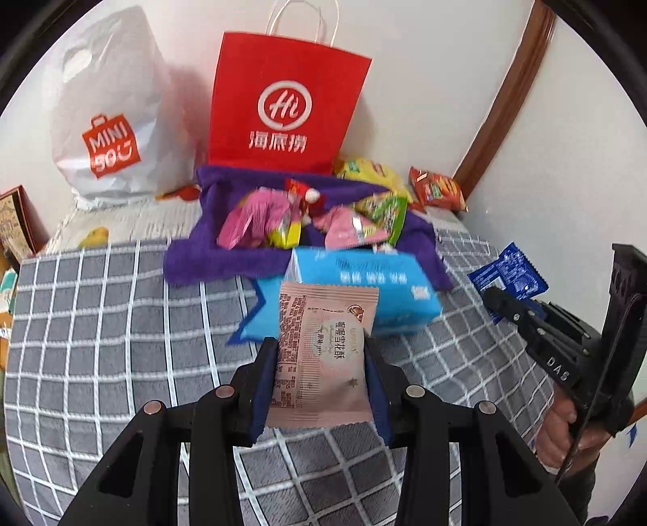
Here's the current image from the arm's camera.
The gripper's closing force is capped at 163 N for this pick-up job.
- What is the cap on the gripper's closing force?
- 163 N
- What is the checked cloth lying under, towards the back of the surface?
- The checked cloth is under the folded purple towel.
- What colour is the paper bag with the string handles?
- Red
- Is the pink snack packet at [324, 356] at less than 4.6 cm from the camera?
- No
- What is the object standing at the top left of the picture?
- A white plastic bag
